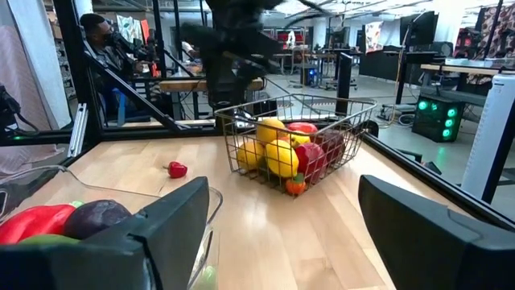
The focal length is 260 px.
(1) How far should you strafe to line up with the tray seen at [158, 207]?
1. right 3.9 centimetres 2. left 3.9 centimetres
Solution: 2.
